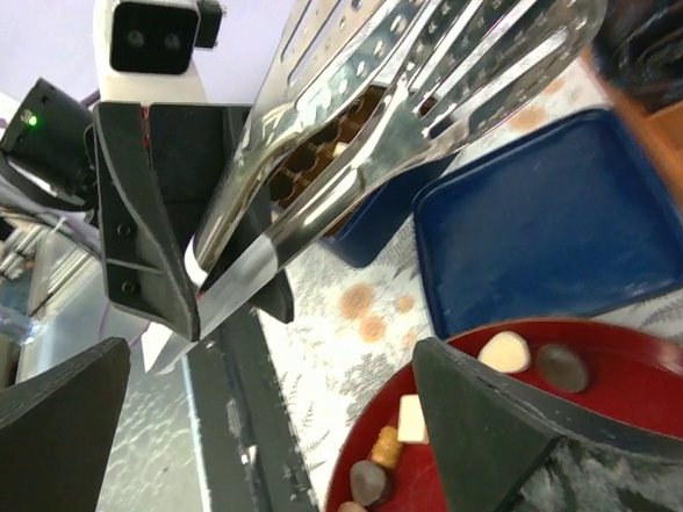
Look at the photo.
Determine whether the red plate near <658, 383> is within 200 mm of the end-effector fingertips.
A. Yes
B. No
B.
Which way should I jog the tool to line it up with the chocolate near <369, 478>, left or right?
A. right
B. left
A.
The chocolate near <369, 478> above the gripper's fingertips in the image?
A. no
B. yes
A.
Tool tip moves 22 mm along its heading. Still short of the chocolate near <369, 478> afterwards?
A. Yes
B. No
A.
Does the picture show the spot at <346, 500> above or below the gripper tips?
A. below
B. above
A.
